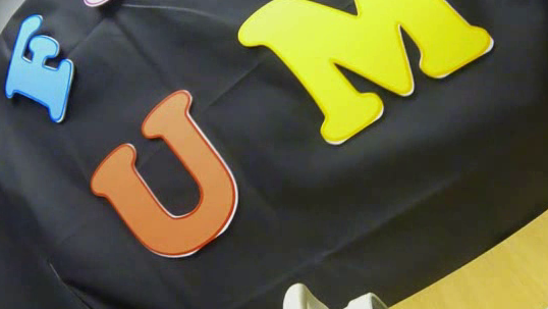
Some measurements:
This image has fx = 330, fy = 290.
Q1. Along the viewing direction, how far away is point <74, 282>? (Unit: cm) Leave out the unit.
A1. 59.8

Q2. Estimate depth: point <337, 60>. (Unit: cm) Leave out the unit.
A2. 48.3

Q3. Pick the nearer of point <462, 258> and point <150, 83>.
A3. point <462, 258>

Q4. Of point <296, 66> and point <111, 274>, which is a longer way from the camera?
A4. point <111, 274>

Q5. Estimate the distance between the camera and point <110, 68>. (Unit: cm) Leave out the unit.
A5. 59.3

